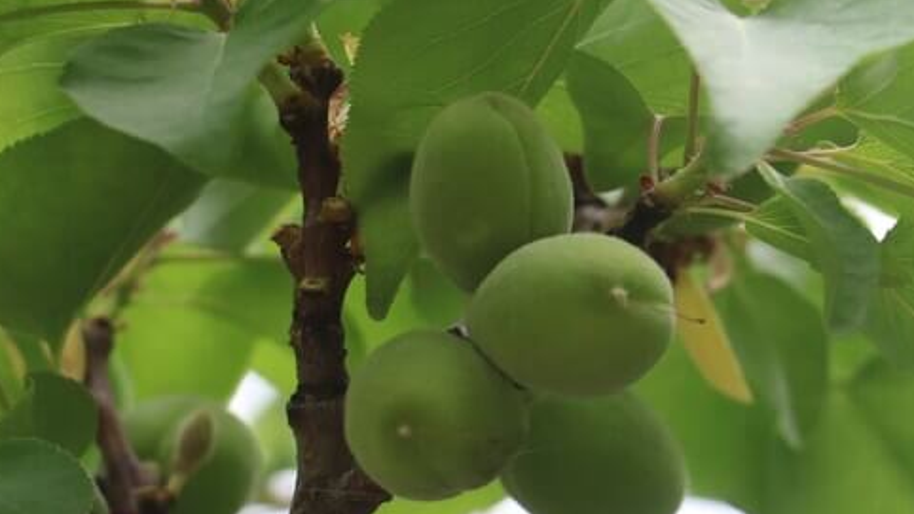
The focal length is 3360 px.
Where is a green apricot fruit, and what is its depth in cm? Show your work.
Pixel: (573, 315)
Edges: (463, 321), (674, 310)
Size in the image = √((674 - 463)² + (321 - 310)²) = 211 px
Actual size ≈ 3.3 cm
Depth = focal length × actual size / size in the image = 3360 × 3.3 / 211 = 52.5 cm
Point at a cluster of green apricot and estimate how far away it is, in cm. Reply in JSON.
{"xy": [522, 346], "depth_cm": 52.7}
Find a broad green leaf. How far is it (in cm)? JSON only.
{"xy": [452, 61], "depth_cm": 54.6}
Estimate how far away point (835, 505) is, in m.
0.764
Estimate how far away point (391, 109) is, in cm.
55.0
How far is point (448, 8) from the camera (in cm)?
53.7
